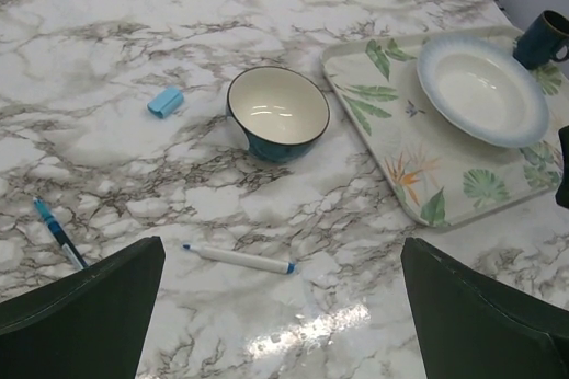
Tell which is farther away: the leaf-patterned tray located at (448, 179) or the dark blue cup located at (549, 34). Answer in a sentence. Between the dark blue cup located at (549, 34) and the leaf-patterned tray located at (448, 179), the one that lies farther from the camera is the dark blue cup.
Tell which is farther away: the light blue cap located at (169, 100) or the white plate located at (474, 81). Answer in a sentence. Between the white plate located at (474, 81) and the light blue cap located at (169, 100), the one that lies farther from the camera is the white plate.
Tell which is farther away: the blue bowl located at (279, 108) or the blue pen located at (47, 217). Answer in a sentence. Between the blue pen located at (47, 217) and the blue bowl located at (279, 108), the one that lies farther from the camera is the blue bowl.
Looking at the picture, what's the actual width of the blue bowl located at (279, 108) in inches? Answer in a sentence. To grasp the blue bowl located at (279, 108), the gripper must open about 4.6 in.
